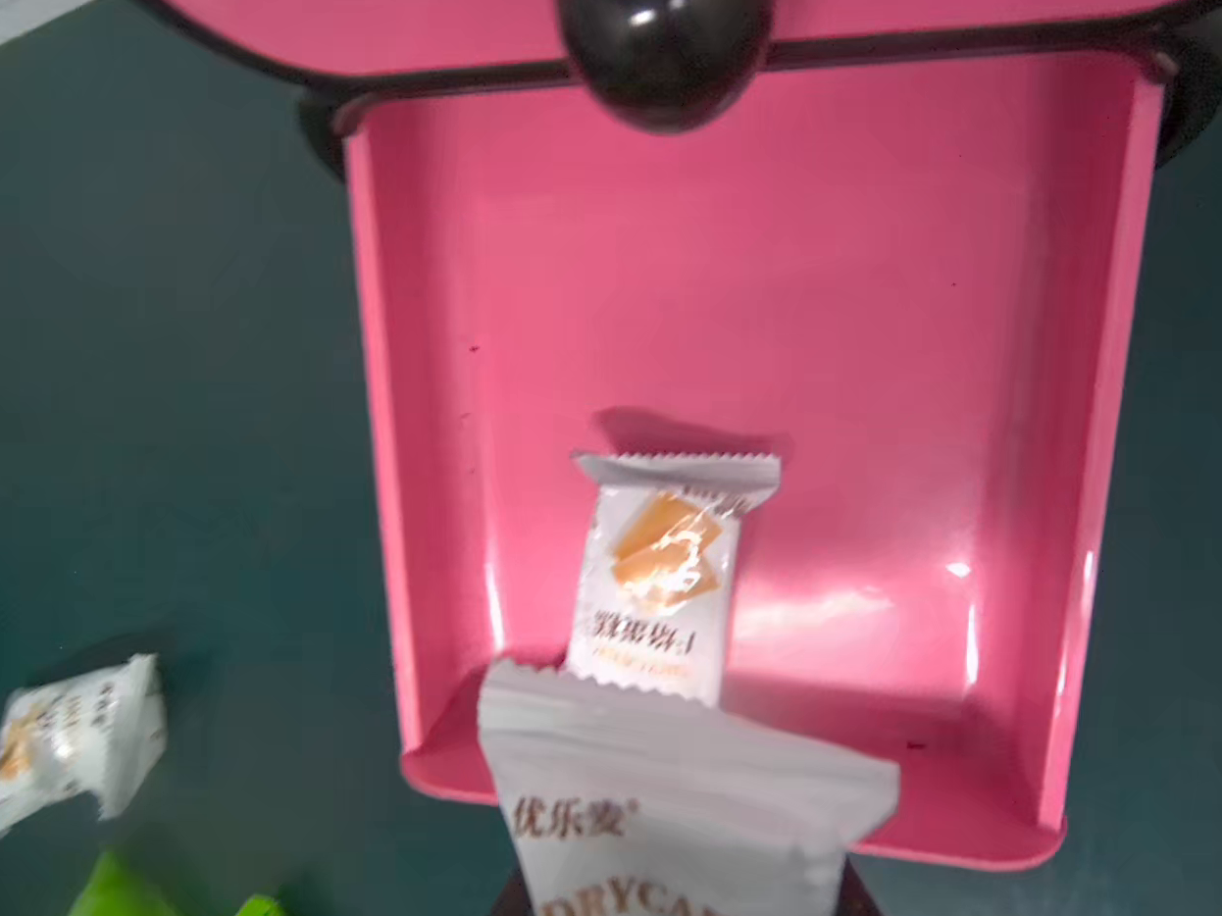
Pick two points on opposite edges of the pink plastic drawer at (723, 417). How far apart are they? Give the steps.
Real size ~ 17.1 cm
Endpoints: (369, 371), (1109, 468)
Size in pixels = sqrt((1109 - 369)**2 + (468 - 371)**2) = 746 px
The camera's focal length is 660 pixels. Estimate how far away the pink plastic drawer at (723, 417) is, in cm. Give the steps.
Depth = focal length * real size / size in pixels = 660 * 17.1 / 746 = 15.1 cm
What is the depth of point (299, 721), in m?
0.257
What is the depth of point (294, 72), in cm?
12.6
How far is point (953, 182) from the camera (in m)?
0.156
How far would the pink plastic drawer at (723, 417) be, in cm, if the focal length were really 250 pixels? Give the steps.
Depth = focal length * real size / size in pixels = 250 * 17.1 / 746 = 5.7 cm
